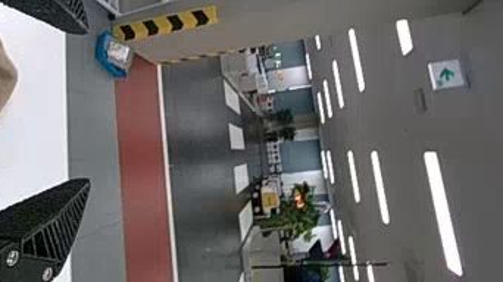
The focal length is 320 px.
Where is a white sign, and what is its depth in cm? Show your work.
Pixel: (444, 71)
Opposite edges: (444, 60), (448, 86)
Size in pixels = √((448 − 444)² + (86 − 60)²) = 26 px
Real size ≈ 22.2 cm
Distance = focal length × real size / size in pixels = 320 × 22.2 / 26 = 273.2 cm
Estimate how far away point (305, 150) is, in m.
13.88
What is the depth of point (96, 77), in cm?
209.6
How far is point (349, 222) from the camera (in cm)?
949.7
